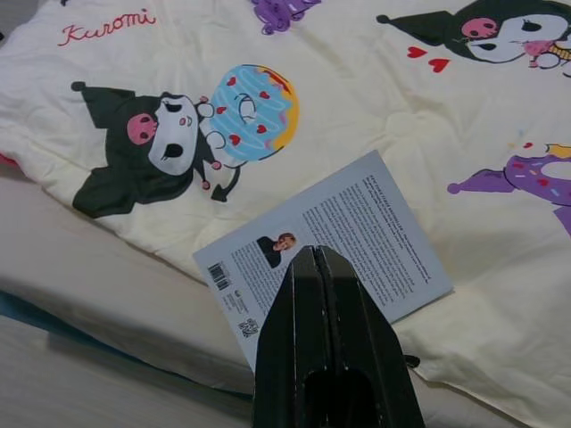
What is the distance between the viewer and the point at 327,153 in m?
0.396

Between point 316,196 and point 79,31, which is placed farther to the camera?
point 79,31

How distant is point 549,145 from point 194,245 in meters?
0.358

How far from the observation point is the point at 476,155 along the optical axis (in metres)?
0.356

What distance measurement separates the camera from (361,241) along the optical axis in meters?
0.330

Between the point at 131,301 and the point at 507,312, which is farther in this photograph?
the point at 131,301

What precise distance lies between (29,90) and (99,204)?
0.642 ft

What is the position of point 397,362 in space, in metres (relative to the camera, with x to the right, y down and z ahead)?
(0.021, 0.028, 0.070)

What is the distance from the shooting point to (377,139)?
1.303 ft

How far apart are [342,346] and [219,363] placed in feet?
1.151

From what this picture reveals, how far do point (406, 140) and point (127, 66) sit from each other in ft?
1.199

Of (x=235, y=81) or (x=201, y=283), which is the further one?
(x=235, y=81)

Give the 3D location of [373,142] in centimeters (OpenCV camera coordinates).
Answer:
(9.4, -7.7, 39.6)

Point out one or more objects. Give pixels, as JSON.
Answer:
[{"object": "book", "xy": [335, 246]}]

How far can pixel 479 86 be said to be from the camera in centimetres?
40.2

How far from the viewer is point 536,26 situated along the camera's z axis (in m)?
0.431

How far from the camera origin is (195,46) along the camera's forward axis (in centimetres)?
48.8

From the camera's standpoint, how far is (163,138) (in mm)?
421
